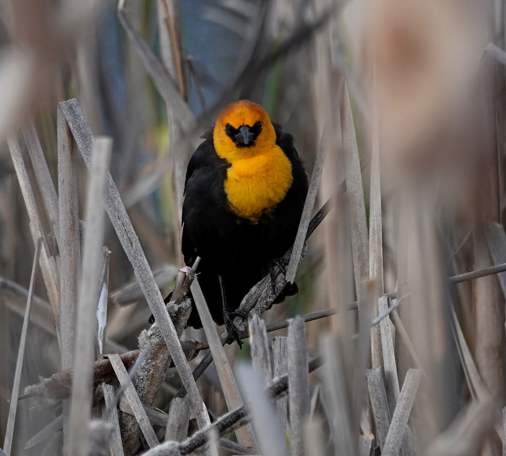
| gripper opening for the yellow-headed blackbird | 92 millimeters |
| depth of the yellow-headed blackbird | 700 millimeters |
